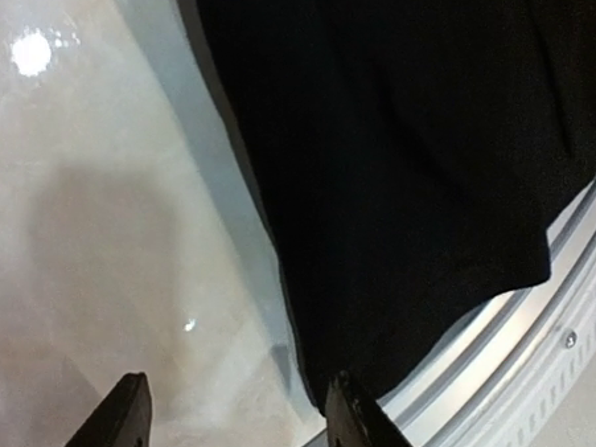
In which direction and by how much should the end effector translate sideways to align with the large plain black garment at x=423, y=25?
Right: 2.4 inches
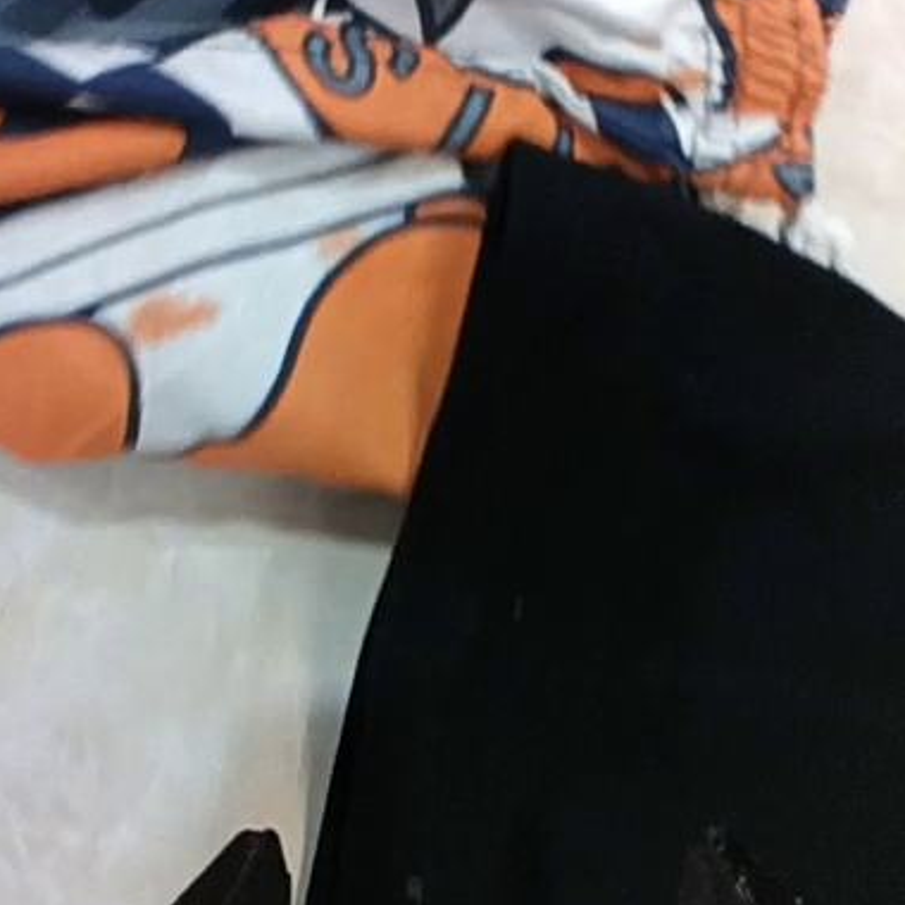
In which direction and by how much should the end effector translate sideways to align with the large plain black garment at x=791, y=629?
Right: 3.0 inches
